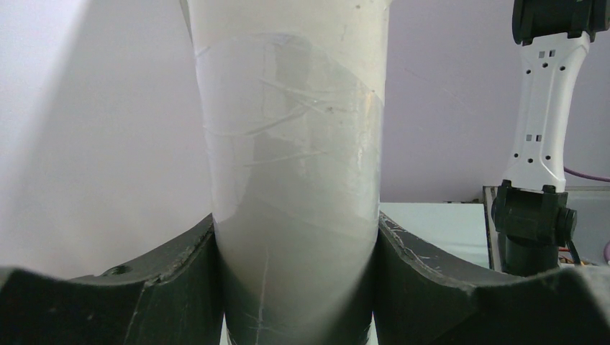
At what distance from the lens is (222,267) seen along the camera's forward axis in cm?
10.2

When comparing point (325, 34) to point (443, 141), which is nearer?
point (325, 34)

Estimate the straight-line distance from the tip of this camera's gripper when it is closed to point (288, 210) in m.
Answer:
0.065

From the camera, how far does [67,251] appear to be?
0.604m

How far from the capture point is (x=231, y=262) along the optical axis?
9.6 cm

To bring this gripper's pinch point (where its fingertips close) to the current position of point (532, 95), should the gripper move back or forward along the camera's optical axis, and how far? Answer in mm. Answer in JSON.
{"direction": "forward", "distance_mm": 242}

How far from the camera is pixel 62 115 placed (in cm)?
60.4

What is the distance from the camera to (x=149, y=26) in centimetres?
77.2

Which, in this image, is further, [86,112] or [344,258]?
[86,112]

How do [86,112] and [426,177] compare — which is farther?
[426,177]

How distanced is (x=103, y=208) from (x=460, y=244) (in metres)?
0.734

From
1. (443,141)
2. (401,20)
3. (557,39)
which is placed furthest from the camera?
(443,141)

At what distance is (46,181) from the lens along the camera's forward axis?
57.8 cm

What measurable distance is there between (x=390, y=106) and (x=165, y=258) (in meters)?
0.744

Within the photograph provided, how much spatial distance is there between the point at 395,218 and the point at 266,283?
0.644 meters

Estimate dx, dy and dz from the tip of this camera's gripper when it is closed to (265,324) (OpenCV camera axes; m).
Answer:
(-0.010, 0.030, -0.053)

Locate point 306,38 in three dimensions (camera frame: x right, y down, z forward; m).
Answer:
(0.000, -0.032, 0.073)

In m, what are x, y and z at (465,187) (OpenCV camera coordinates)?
(0.390, 0.034, 0.758)

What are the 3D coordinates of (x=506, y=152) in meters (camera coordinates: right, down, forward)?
(0.450, -0.048, 0.692)

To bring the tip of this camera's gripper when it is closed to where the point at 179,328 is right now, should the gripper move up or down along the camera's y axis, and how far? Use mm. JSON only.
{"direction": "down", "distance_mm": 22}

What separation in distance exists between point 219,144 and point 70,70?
0.724 m

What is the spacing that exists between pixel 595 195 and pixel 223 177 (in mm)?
809

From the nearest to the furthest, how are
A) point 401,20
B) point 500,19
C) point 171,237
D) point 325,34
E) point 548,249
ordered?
1. point 325,34
2. point 548,249
3. point 500,19
4. point 401,20
5. point 171,237

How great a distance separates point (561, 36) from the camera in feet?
1.202

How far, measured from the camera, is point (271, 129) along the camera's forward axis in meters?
0.078

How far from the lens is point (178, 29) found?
84.9cm

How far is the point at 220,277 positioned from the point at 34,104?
674mm
